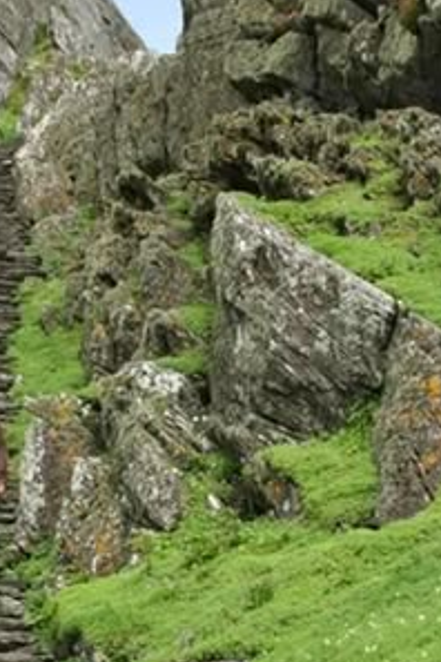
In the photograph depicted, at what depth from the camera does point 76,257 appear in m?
53.5

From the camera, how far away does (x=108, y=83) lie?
62389mm

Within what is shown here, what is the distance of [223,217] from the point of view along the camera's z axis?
3262cm

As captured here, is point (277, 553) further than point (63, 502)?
No

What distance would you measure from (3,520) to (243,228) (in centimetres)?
804

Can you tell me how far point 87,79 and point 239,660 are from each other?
2077 inches

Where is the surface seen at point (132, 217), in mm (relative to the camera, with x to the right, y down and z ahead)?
(-2562, -3284, 44283)

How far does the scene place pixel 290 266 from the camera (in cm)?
3007

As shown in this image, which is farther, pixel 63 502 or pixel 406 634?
pixel 63 502

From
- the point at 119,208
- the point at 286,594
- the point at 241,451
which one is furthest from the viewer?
the point at 119,208

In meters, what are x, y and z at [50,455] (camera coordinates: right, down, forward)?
(-3.62, 2.65, 31.93)

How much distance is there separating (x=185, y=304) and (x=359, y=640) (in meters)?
19.7

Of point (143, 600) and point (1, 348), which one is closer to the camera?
point (143, 600)

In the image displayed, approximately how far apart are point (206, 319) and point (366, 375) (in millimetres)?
7125

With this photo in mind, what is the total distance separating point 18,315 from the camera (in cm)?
4898

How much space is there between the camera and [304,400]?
93.7 feet

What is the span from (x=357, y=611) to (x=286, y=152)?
2200cm

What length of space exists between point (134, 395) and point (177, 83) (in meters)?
24.4

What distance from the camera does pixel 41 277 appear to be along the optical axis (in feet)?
173

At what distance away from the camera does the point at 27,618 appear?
2553 cm

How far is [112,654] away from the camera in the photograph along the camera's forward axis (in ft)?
72.5

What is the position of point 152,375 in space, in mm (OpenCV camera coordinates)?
(-1412, 929, 31384)

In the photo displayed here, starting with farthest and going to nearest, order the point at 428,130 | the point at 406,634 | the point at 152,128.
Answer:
the point at 152,128 → the point at 428,130 → the point at 406,634
